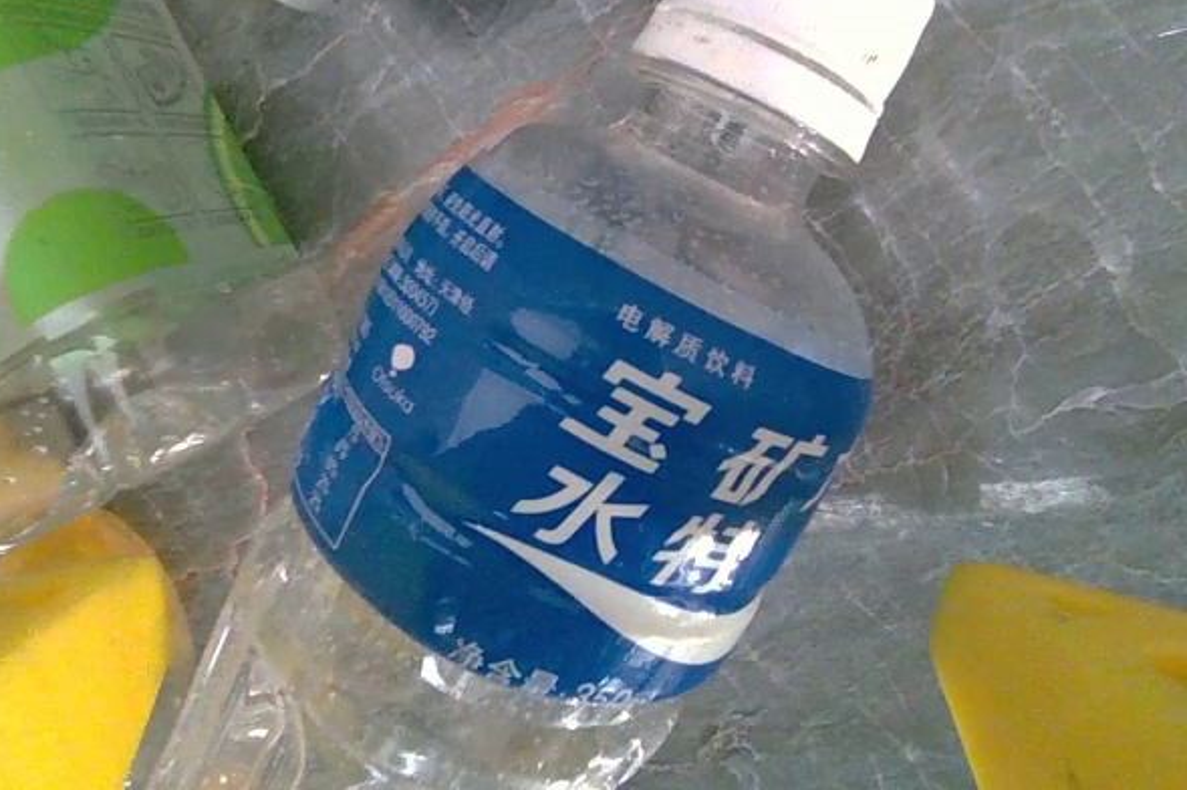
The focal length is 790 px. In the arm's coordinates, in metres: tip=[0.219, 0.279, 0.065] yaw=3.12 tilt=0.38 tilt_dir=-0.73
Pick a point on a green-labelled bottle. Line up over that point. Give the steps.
Green-labelled bottle: at (19, 125)
Where the gripper would land: (553, 596)
Offset right in the image ≈ -0.070 m
Offset up in the image ≈ 0.054 m
Image right, in the arm's axes = (cos(yaw), sin(yaw)) = (cos(3.12), sin(3.12)) = (-1.000, 0.022)
Image up, in the arm's axes = (-sin(yaw), cos(yaw)) = (-0.022, -1.000)
Move = offset right × image right + offset up × image up = -0.070 × (-1.000, 0.022) + 0.054 × (-0.022, -1.000) = (0.069, -0.056) m
Target = tip + move = (0.219, 0.279) + (0.069, -0.056) = (0.288, 0.223) m
Distance to move = √(0.069² + (-0.056)²) = 0.089 m
Lined up before the move (within 0.02 m)? 0.089 ≥ 0.02, so no
